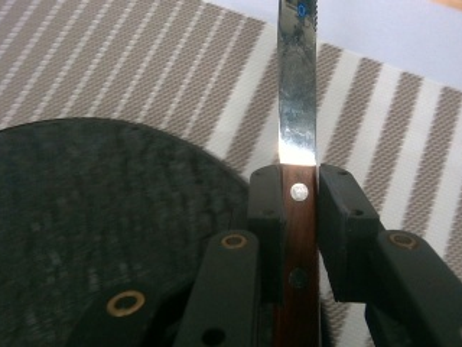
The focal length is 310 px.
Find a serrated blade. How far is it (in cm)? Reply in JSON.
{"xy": [296, 51], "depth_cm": 10.0}
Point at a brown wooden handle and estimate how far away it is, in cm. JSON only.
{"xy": [296, 314], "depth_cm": 9.0}
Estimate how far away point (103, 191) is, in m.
0.14
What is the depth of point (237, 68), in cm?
16.7
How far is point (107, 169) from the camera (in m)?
0.14
